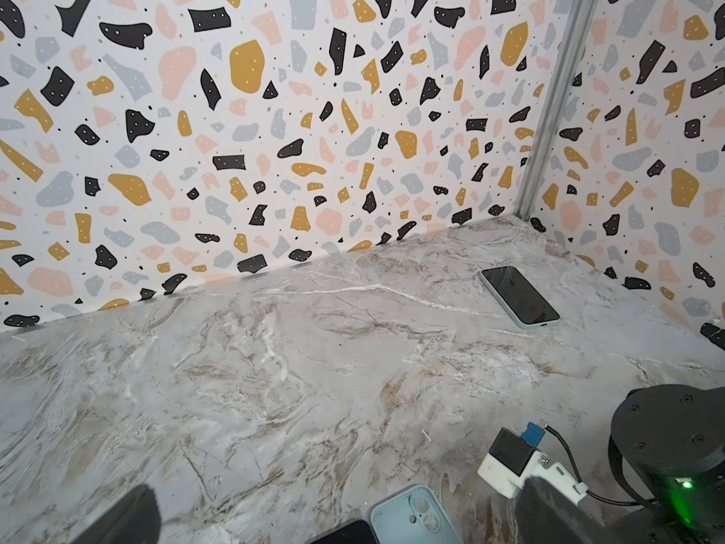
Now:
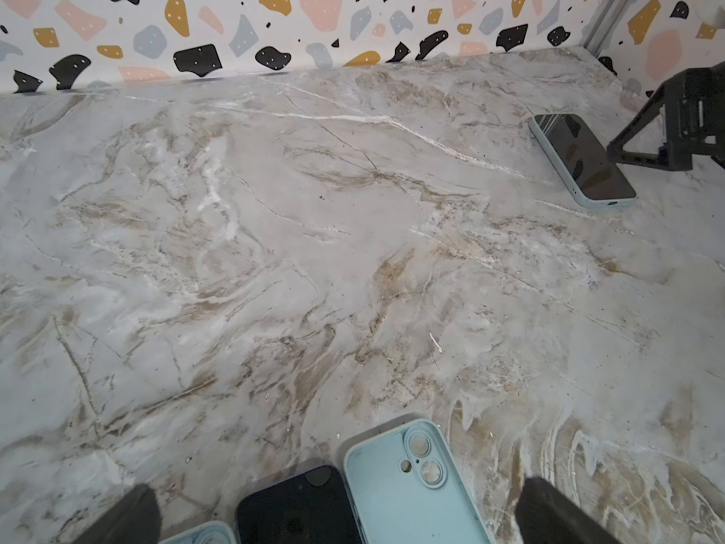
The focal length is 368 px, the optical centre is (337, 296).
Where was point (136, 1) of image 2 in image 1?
[217, 240]
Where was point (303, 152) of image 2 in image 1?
[326, 316]
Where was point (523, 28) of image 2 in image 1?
[468, 210]
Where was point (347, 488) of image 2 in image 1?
[374, 535]
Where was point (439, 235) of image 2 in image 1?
[423, 361]
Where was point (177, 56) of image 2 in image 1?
[239, 264]
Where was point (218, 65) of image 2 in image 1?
[265, 265]
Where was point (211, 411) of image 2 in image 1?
[282, 493]
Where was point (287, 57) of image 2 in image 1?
[309, 253]
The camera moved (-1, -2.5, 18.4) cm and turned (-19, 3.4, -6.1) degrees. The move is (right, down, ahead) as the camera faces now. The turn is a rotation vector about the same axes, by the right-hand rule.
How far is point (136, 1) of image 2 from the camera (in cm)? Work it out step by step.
Match in image 1: (217, 240)
Lens distortion: small, but non-square pixels can throw off triangulation
Depth ≈ 42.0 cm
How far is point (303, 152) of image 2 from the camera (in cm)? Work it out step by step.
Match in image 1: (326, 316)
Lens distortion: small, but non-square pixels can throw off triangulation
Depth ≈ 41.7 cm
